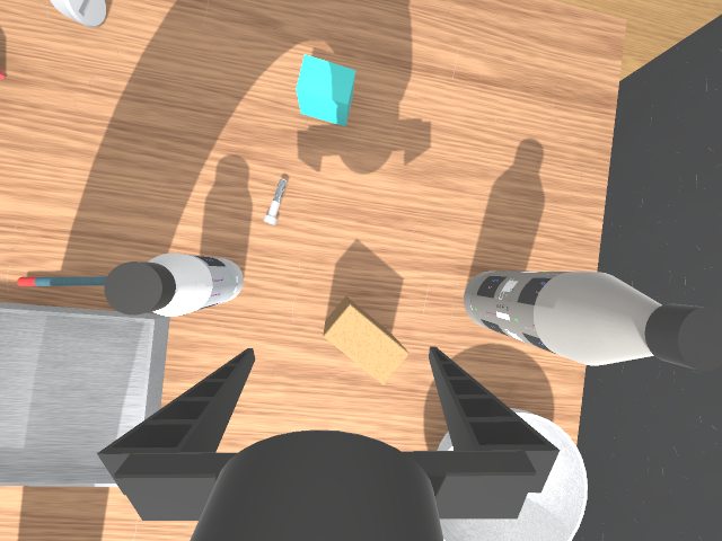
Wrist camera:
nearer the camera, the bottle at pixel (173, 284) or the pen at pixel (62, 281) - The bottle.
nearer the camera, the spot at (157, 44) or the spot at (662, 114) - The spot at (157, 44).
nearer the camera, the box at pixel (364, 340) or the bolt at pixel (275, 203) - The box.
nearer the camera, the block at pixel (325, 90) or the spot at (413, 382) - The block at pixel (325, 90).
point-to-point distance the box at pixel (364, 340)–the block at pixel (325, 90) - 0.221 metres.
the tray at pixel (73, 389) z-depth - 0.245 metres.
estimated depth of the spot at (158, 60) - 0.255 metres.
